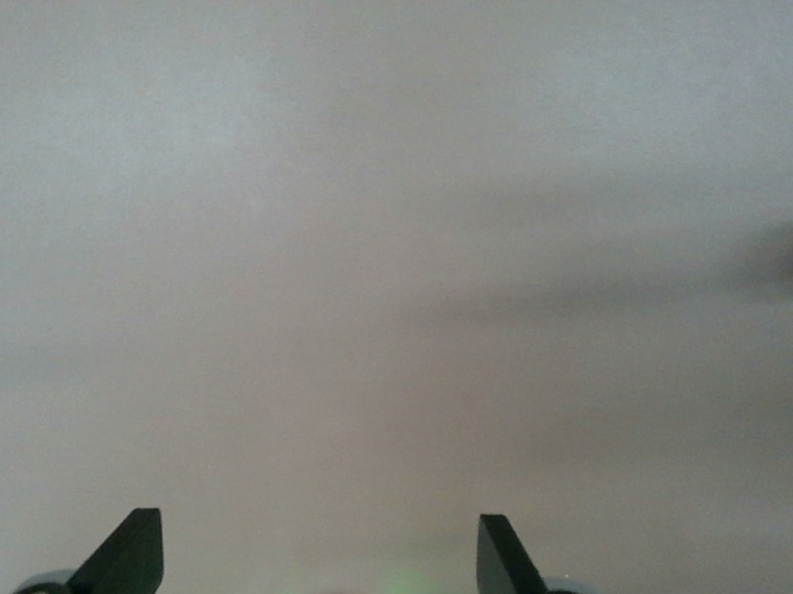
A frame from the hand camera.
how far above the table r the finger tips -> 42.1 cm
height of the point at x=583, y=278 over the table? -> 0.0 cm
